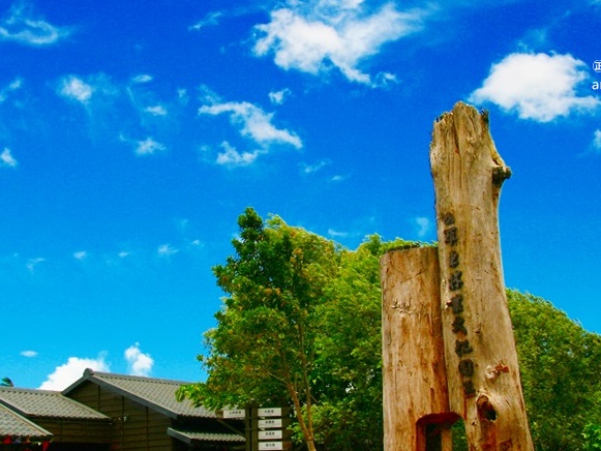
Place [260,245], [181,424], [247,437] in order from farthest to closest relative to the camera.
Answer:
[181,424], [260,245], [247,437]

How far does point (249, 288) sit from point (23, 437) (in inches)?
285

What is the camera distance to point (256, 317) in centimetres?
1586

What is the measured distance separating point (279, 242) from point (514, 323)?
25.5 feet

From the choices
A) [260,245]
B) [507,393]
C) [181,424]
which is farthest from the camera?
[181,424]

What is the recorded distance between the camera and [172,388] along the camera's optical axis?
28045 mm

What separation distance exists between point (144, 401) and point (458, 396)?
1674 centimetres

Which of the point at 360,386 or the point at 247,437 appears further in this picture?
the point at 360,386

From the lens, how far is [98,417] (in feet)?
82.6

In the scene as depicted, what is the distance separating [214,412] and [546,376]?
8894mm

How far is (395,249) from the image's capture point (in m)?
9.59

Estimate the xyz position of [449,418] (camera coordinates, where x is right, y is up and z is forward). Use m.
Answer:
(1.49, -1.93, 8.96)

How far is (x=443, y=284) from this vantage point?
9.00m

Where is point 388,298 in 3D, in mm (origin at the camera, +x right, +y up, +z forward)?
(914, -760, 9354)

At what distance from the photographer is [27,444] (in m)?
20.3

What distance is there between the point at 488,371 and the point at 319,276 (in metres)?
9.30

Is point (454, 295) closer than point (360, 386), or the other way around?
point (454, 295)

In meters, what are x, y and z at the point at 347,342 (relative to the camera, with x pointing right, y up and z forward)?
(1.02, -2.59, 19.75)

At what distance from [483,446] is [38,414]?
17587mm

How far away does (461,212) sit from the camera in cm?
906

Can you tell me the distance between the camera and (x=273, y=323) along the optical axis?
1596 centimetres

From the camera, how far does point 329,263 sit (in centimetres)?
2327

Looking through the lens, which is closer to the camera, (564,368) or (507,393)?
(507,393)
